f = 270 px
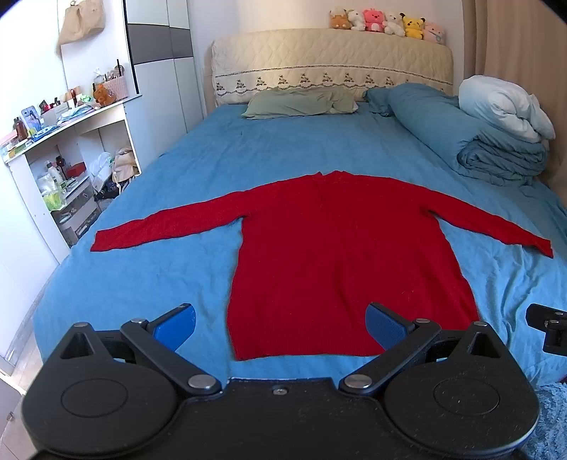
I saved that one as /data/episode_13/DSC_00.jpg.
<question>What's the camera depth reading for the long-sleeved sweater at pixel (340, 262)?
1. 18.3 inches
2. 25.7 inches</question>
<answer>1</answer>
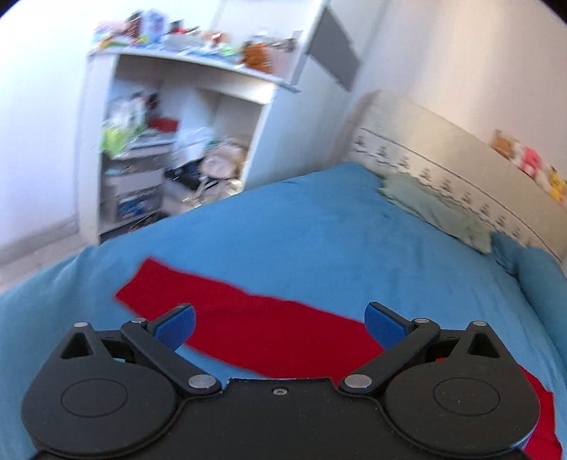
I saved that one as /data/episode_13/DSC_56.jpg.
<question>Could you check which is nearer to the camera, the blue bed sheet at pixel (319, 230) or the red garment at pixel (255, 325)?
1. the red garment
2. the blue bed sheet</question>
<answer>1</answer>
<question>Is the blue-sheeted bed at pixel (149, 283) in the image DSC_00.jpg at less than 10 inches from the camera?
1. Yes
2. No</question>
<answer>2</answer>
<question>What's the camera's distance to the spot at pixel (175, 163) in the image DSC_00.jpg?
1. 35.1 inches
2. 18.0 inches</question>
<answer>1</answer>
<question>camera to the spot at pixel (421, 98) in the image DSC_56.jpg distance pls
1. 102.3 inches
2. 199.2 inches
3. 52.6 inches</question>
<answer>3</answer>
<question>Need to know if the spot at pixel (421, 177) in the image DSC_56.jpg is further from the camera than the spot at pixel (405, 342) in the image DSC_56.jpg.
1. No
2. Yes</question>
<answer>2</answer>
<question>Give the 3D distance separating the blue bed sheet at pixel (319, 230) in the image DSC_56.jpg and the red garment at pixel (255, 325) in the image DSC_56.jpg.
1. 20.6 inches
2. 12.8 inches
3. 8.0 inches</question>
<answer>2</answer>
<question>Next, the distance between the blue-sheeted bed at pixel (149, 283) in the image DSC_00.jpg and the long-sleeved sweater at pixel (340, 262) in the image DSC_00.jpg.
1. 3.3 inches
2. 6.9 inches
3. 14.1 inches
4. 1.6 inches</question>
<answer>3</answer>
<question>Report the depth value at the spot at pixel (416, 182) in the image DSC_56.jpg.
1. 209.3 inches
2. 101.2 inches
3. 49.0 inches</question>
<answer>3</answer>
